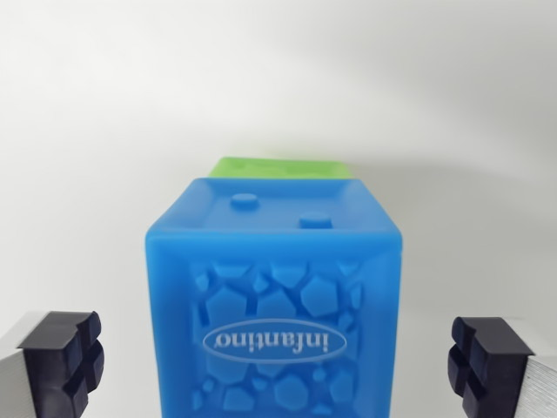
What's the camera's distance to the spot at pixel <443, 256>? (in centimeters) 20.1 cm.
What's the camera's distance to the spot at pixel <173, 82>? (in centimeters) 18.1 cm.
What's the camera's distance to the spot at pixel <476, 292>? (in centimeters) 20.6 cm.
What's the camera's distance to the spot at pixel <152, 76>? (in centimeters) 18.0 cm.
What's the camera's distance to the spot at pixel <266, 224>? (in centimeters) 9.9 cm.
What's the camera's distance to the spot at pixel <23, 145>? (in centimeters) 18.9 cm.
